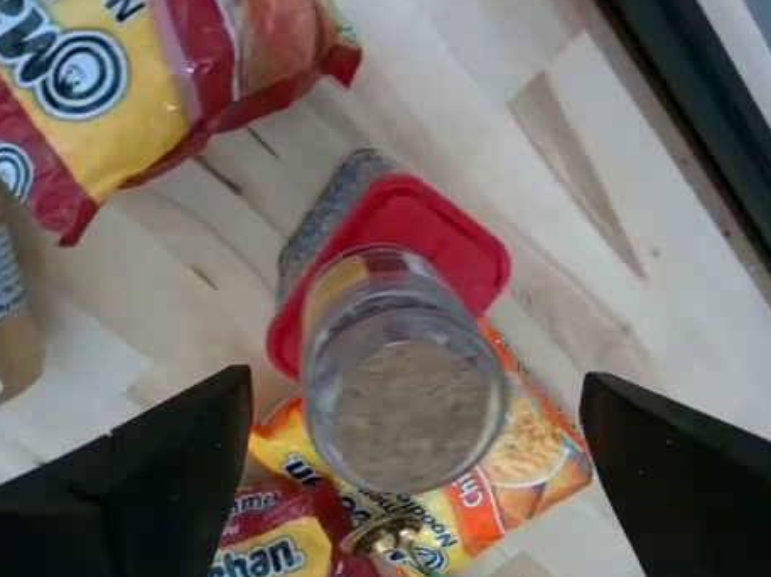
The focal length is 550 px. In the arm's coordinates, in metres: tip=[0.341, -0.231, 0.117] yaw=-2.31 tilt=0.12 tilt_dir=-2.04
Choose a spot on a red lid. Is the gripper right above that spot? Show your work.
Red lid: at (400, 215)
Going straight down, the gripper lands at: (422, 392)
Offset right in the image ≈ 0.003 m
Offset up in the image ≈ 0.027 m
Image right, in the arm's axes = (cos(yaw), sin(yaw)) = (cos(-2.31), sin(-2.31)) = (-0.674, -0.739)
Image up, in the arm's axes = (-sin(yaw), cos(yaw)) = (0.739, -0.674)
Move = offset right × image right + offset up × image up = 0.003 × (-0.674, -0.739) + 0.027 × (0.739, -0.674) = (0.018, -0.020) m
Goal = tip + move = (0.341, -0.231) + (0.018, -0.020) = (0.359, -0.251) m
Length of the move = √(0.018² + (-0.020)²) = 0.027 m
Lined up (within 0.02 m)? 0.027 ≥ 0.02, so no
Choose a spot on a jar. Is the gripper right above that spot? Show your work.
Jar: at (405, 382)
Going straight down, the gripper lands at: (422, 392)
Offset right in the image ≈ -0.005 m
Offset up in the image ≈ 0.007 m
Image right, in the arm's axes = (cos(yaw), sin(yaw)) = (cos(-2.31), sin(-2.31)) = (-0.674, -0.739)
Image up, in the arm's axes = (-sin(yaw), cos(yaw)) = (0.739, -0.674)
Move = offset right × image right + offset up × image up = -0.005 × (-0.674, -0.739) + 0.007 × (0.739, -0.674) = (0.009, -0.001) m
Goal = tip + move = (0.341, -0.231) + (0.009, -0.001) = (0.350, -0.232) m
Length of the move = √(0.009² + (-0.001)²) = 0.009 m
Lined up (within 0.02 m)? 0.009 < 0.02, so yes
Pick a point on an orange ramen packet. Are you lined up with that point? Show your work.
Orange ramen packet: at (532, 471)
Going straight down, the gripper lands at: (422, 392)
Offset right in the image ≈ 0.073 m
Offset up in the image ≈ -0.098 m
Image right, in the arm's axes = (cos(yaw), sin(yaw)) = (cos(-2.31), sin(-2.31)) = (-0.674, -0.739)
Image up, in the arm's axes = (-sin(yaw), cos(yaw)) = (0.739, -0.674)
Move = offset right × image right + offset up × image up = 0.073 × (-0.674, -0.739) + (-0.098) × (0.739, -0.674) = (-0.122, 0.012) m
Goal = tip + move = (0.341, -0.231) + (-0.122, 0.012) = (0.219, -0.219) m
Length of the move = √((-0.122)² + 0.012²) = 0.123 m
Lined up (within 0.02 m)? 0.123 ≥ 0.02, so no
